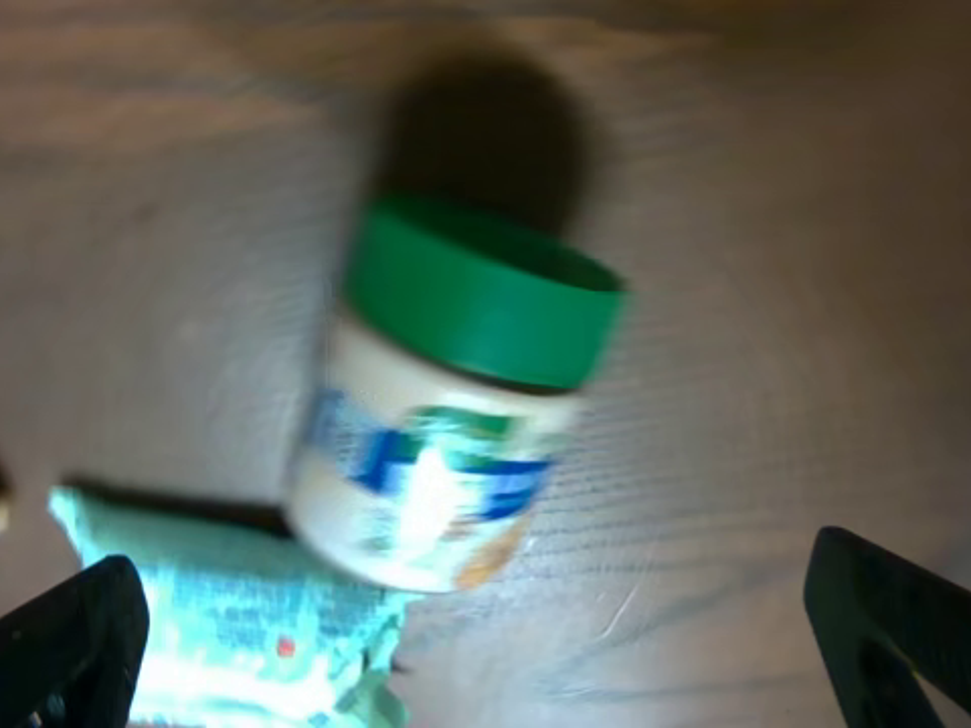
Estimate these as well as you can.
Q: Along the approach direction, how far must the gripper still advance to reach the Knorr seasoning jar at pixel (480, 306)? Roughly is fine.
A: 5 centimeters
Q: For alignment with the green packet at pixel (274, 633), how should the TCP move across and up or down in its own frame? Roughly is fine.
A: 6 centimeters left, 9 centimeters down
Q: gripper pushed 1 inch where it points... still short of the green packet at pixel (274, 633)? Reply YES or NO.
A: YES
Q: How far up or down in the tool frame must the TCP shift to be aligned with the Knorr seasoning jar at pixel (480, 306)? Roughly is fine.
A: 3 centimeters up
